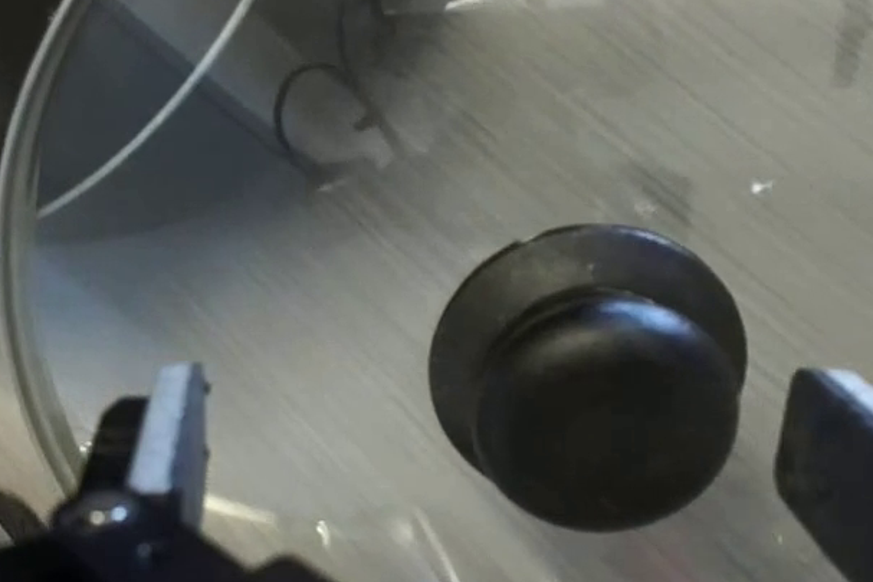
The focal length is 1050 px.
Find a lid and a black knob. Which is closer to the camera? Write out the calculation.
Lid: pixel (567, 112), depth ≈ 29.9 cm
Black knob: pixel (586, 349), depth ≈ 17.9 cm
Compare the depths: 17.9 < 29.9
Closer: black knob
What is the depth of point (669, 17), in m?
0.28
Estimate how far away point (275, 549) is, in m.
0.35
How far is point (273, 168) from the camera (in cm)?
34.3
